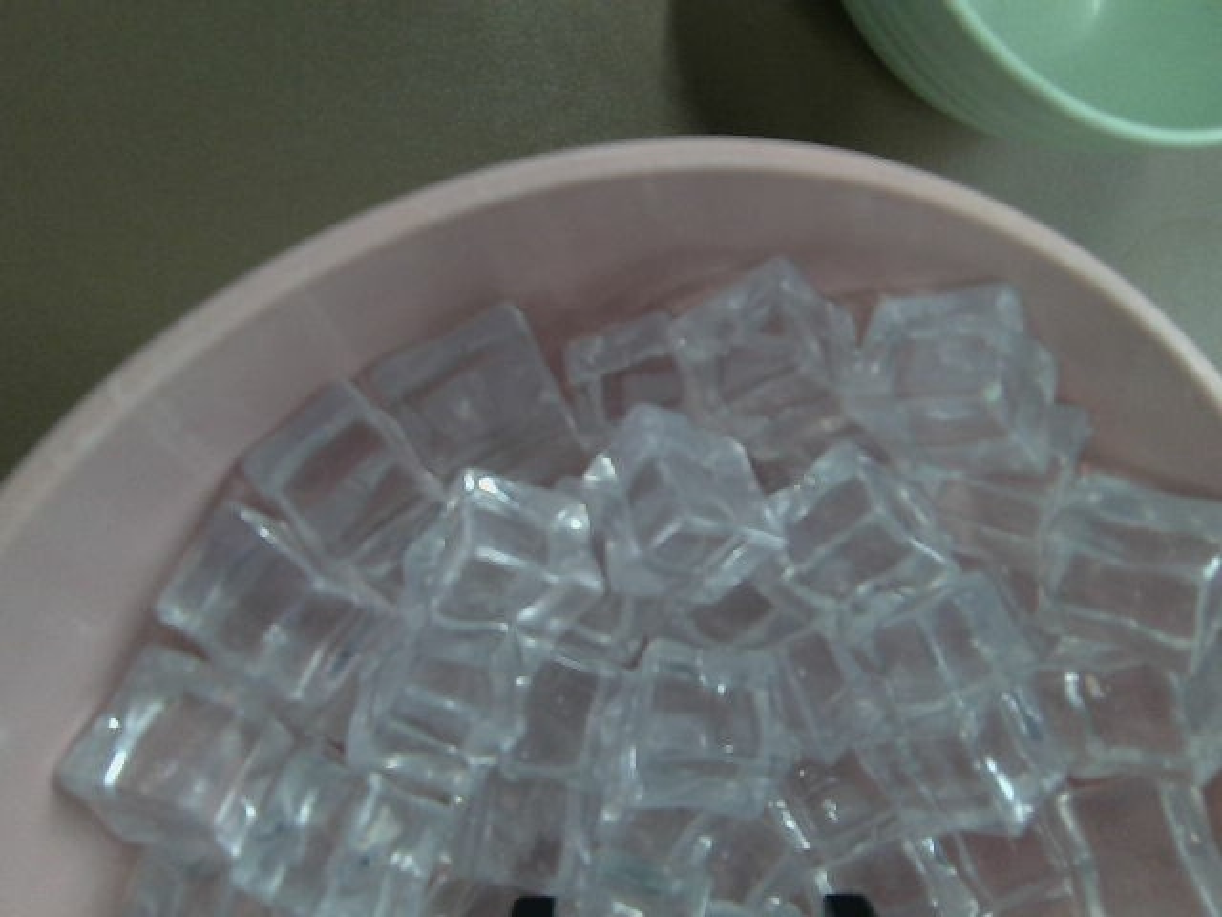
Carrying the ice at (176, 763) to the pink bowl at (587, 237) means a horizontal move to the right in the frame.
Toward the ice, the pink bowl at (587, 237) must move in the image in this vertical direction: down.
